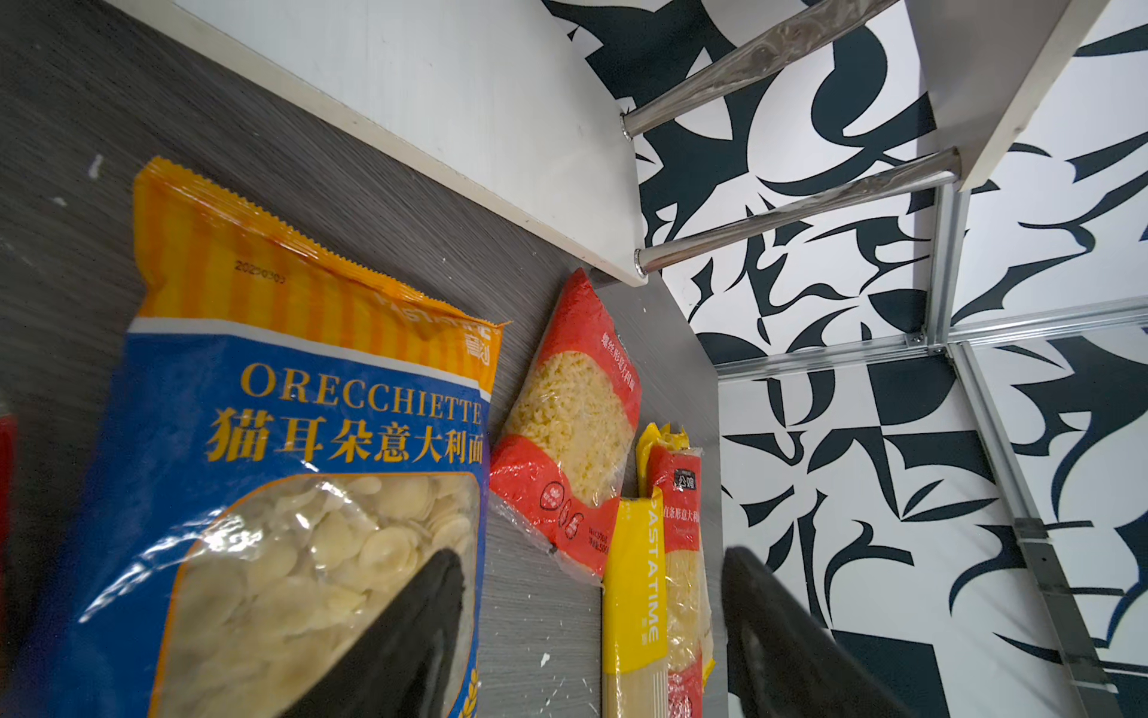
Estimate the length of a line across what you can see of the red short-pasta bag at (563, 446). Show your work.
True span ≈ 21.0 cm
Edge pixels: (542, 542), (597, 295)
Span in pixels = √((597 − 542)² + (542 − 295)²) = 253 px
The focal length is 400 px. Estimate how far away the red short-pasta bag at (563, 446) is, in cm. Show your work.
Distance = focal length × true span / span in pixels = 400 × 21.0 / 253 = 33.2 cm
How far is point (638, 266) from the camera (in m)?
0.435
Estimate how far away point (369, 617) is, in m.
0.161
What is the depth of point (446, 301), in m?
0.287
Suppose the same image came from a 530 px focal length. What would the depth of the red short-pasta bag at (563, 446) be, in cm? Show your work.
Distance = focal length × true span / span in pixels = 530 × 21.0 / 253 = 44.0 cm
